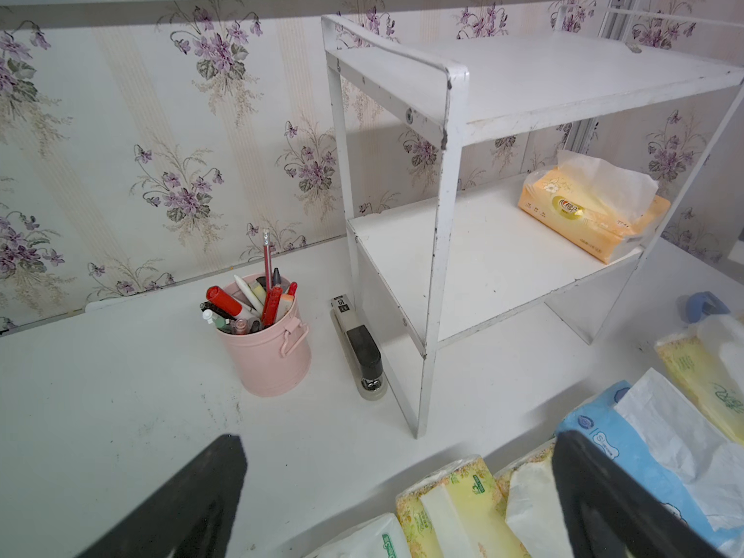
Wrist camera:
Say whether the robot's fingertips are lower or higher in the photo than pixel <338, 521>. higher
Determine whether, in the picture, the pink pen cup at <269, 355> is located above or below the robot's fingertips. above
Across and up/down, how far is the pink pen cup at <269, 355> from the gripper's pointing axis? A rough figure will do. left: 15cm, down: 17cm
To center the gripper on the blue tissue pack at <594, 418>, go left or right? right
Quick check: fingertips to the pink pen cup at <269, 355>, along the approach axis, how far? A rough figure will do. approx. 22cm
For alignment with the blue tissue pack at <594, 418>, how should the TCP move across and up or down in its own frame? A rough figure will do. right: 20cm, down: 20cm
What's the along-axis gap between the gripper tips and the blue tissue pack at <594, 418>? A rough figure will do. approx. 17cm
